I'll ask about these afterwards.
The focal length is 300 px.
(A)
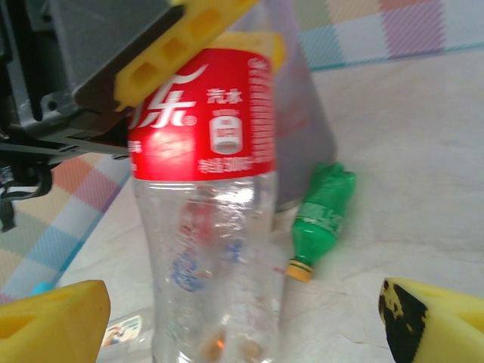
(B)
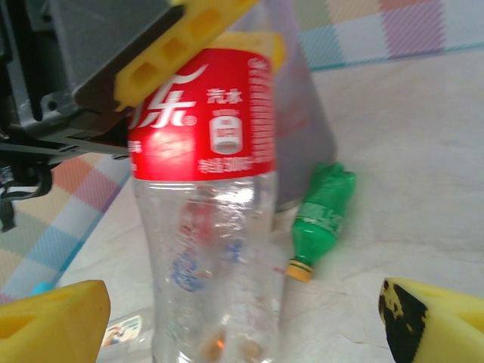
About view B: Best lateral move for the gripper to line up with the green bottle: right.
